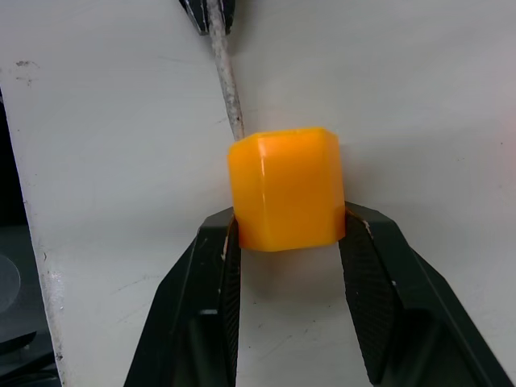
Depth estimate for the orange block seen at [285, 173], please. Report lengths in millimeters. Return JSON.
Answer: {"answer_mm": 78}
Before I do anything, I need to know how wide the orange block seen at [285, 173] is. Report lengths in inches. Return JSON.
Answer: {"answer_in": 1.2}
